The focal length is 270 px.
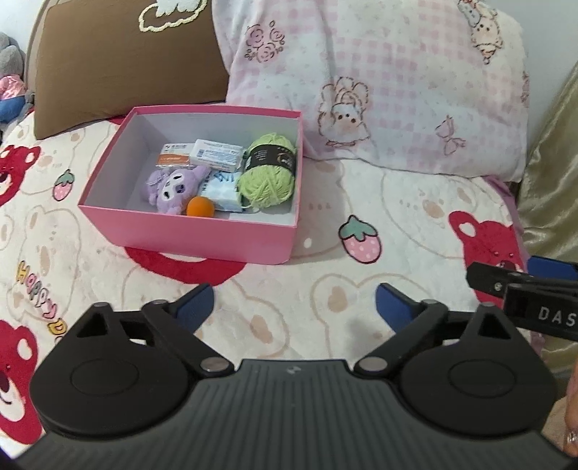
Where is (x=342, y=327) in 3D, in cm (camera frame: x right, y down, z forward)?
(6.6, 13.2, 34.2)

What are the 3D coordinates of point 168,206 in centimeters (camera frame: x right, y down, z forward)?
(-18.6, -3.3, 37.4)

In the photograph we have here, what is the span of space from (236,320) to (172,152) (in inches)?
11.72

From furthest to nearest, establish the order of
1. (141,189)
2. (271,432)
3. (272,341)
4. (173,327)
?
1. (141,189)
2. (272,341)
3. (173,327)
4. (271,432)

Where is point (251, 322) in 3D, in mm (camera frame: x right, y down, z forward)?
(-54, 121, 333)

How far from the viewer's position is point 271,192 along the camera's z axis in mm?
375

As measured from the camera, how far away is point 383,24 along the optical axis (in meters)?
0.349

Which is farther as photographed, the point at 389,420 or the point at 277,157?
the point at 277,157

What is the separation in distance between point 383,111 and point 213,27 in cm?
35.1

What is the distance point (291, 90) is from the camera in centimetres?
41.2

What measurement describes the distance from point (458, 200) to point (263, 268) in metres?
0.405

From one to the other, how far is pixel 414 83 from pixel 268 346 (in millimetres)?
484

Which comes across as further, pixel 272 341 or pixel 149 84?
pixel 149 84

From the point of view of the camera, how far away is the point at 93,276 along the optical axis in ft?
1.071

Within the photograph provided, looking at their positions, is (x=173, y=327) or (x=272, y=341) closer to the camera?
(x=173, y=327)

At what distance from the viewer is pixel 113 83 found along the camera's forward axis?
0.425 m

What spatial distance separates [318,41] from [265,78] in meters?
0.111

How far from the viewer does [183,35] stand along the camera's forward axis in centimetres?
39.0

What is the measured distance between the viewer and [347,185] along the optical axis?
1.516 ft

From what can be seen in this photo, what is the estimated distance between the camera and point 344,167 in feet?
1.576

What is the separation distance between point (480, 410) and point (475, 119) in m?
0.551

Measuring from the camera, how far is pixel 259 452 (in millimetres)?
36

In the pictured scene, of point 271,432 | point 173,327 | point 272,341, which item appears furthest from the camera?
point 272,341
